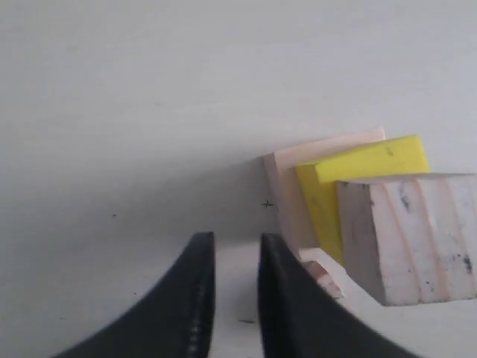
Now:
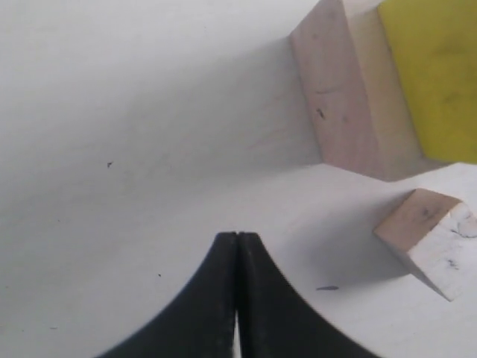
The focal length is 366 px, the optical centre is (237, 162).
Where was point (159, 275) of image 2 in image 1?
[132, 292]
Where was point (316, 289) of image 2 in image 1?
[238, 320]
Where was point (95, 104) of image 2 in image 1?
[111, 176]
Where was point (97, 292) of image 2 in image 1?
[89, 297]
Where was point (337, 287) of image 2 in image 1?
[253, 322]
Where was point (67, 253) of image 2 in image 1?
[76, 268]
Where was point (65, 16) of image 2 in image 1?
[104, 123]
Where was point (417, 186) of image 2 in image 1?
[315, 260]
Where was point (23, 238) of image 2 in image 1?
[51, 254]
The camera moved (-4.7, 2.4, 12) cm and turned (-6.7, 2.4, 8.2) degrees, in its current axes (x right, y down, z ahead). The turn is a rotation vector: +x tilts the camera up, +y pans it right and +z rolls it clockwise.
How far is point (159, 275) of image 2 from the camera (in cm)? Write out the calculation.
In image 1: (132, 292)
Lens distortion: small
With the camera's turn undone = (132, 292) rotated by (6.7, -2.4, -8.2) degrees = (136, 261)
Parallax in x = 136 - 159 = -23 px
Pixels from centre = 136 - 237 = -101 px
Depth = (focal length * move right - pixels from centre * move ahead) / parallax = (366 * (-4.7) - (-101) * 12) / (-23) = (-1720.2 - (-1212)) / (-23) = -508.2 / (-23) = 22.1 cm
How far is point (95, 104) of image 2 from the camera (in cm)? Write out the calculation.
In image 1: (111, 176)
Lens distortion: small
With the camera's turn undone = (111, 176) rotated by (6.7, -2.4, -8.2) degrees = (94, 152)
Parallax in y = 152 - 104 = 48 px
Pixels from centre = 152 - 162 = -10 px
Depth = (focal length * move down - pixels from centre * move ahead) / parallax = (366 * 2.4 - (-10) * 12) / 48 = (878.4 - (-120)) / 48 = 998.4 / 48 = 20.8 cm
